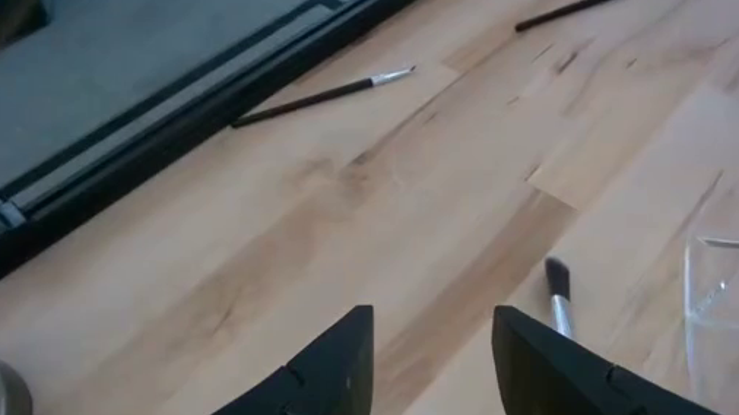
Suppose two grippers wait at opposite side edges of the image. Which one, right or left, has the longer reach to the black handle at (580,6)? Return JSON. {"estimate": "left"}
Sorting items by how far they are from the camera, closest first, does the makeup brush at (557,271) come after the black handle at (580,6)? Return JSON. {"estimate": "no"}
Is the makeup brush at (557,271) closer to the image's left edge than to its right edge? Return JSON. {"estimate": "no"}
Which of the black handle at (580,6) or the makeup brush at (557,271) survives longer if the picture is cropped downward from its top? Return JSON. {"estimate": "the makeup brush"}
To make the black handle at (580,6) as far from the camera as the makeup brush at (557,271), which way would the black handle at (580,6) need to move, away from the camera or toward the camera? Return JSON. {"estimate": "toward the camera"}
